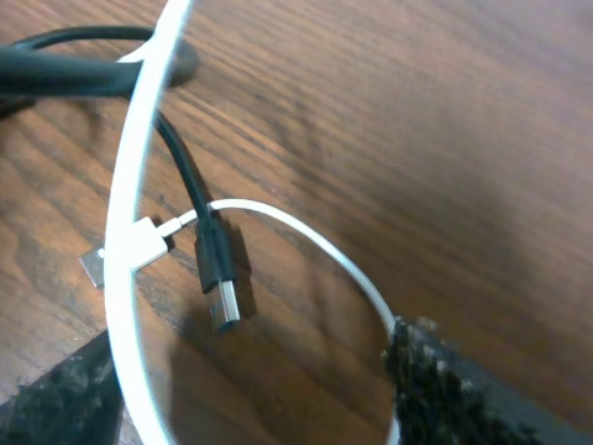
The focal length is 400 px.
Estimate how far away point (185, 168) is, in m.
0.149
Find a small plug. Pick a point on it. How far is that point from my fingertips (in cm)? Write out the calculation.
Where the fingertips would meet: at (248, 368), depth ≈ 9.5 cm
Small plug: at (213, 246), depth ≈ 13.3 cm
Ahead = object depth − fingertip depth = 13.3 − 9.5 = 3.8 cm
Right of the fingertips ≈ -1.2 cm
Down from the fingertips ≈ -2.6 cm
Total distance = √(ahead² + right² + down²) = √(3.8² + (-1.2)² + (-2.6)²) = 4.8 cm
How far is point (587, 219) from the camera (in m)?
0.158
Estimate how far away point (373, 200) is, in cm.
15.3
